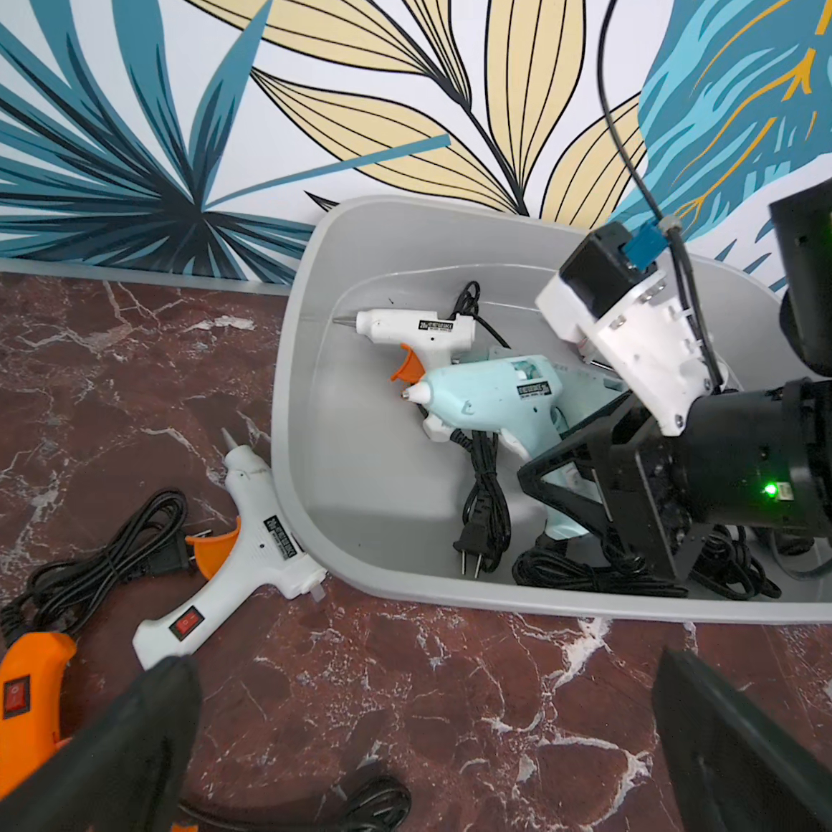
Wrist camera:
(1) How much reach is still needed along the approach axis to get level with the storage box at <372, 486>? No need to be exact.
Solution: About 23 cm
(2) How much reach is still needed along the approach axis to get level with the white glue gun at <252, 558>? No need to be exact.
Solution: About 16 cm
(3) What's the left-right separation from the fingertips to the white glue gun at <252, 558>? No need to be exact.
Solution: Left: 11 cm
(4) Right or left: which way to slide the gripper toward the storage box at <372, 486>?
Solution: Left
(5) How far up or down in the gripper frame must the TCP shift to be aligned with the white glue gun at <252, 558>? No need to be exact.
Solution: Down: 13 cm
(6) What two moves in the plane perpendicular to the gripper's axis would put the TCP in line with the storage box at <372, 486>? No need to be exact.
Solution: Left: 4 cm, down: 13 cm
